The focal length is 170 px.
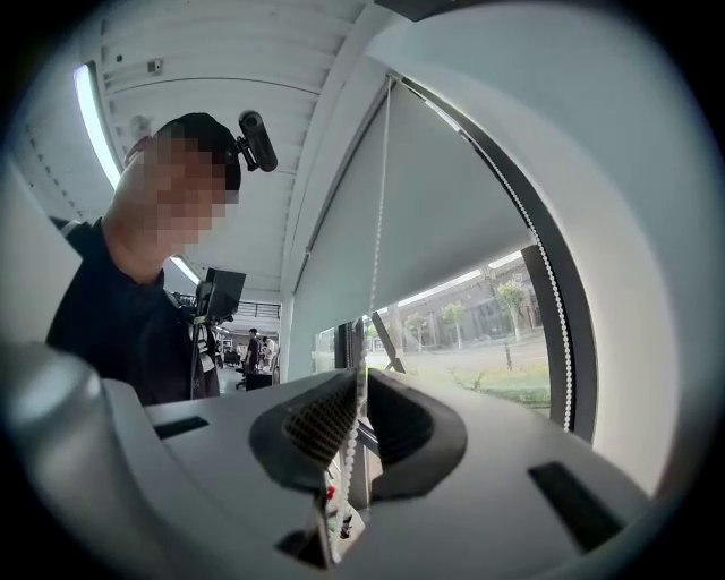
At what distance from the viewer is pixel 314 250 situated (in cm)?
164.1

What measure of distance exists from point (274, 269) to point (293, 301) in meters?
0.723

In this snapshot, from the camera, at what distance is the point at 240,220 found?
1.739 metres

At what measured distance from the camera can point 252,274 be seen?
3074 millimetres

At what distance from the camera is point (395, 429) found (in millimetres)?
70

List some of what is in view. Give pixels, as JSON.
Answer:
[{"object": "chain", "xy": [376, 262]}]

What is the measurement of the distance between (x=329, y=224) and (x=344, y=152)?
509mm

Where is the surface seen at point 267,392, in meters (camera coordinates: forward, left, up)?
(0.067, 0.045, -0.049)

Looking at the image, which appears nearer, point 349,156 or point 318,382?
point 318,382

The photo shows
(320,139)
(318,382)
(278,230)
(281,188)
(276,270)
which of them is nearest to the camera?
(318,382)

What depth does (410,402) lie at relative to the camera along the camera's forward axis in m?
0.065

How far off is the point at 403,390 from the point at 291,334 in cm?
284.2

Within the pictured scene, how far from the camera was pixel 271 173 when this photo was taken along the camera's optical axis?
1268mm

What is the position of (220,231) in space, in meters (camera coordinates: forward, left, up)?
(1.826, 1.882, 0.749)

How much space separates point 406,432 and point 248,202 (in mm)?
2142

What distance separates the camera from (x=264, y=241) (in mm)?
2207

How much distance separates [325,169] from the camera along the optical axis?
103.8 centimetres

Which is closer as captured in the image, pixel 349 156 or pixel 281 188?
pixel 349 156
